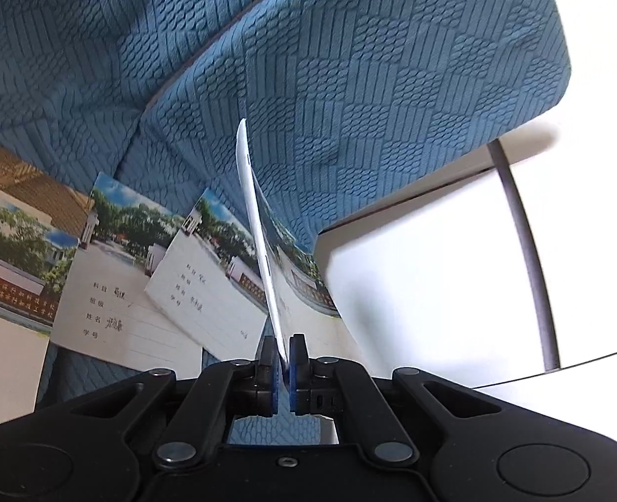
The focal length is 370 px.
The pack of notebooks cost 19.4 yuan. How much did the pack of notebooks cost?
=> The pack of notebooks cost 19.4 yuan.
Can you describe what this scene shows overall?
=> A black two-fingered gripper is holding a thin sheet or booklet seen edge-on. Behind it, several booklets with printed photos and Chinese writing lie on textured blue fabric. White surfaces and a dark narrow bar are on the right.
For this image, determine the depth of the dark metal leg near x=532, y=260. Answer in cm. Roughly is fine.
=> About 50 centimetres from the camera.
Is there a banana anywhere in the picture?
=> No, there is no banana in view.
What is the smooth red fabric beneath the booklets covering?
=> The fabric is blue and textured, not smooth and red, and what lies under it can't be seen.
Could you check if the point at x=293, y=104 is closer to the camera than 100 centimetres?
=> Yes.
